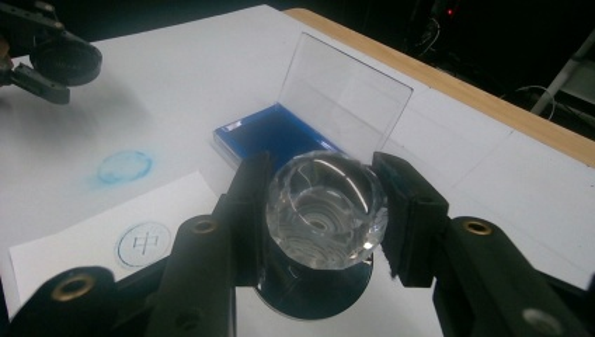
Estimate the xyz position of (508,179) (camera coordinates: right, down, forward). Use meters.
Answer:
(0.220, 0.011, 0.315)

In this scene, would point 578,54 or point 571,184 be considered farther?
point 578,54

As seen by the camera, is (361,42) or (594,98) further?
(594,98)

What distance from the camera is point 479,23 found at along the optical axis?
5.494ft

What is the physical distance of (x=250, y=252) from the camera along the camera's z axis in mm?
78

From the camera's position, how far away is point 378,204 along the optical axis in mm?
87

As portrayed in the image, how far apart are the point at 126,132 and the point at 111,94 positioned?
0.278ft

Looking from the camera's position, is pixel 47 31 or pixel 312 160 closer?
pixel 312 160

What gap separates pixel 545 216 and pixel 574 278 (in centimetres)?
6.1

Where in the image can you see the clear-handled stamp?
(323,201)

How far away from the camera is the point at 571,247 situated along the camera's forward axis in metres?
0.260

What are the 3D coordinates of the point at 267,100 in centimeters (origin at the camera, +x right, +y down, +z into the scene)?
(-3.8, -8.6, 38.9)

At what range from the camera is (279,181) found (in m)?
0.090

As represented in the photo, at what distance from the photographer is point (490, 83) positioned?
1.716 m

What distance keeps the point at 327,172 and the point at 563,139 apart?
460 millimetres

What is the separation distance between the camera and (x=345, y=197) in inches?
3.48

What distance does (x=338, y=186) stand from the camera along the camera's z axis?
9.0 centimetres

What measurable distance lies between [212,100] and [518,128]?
40.8 cm
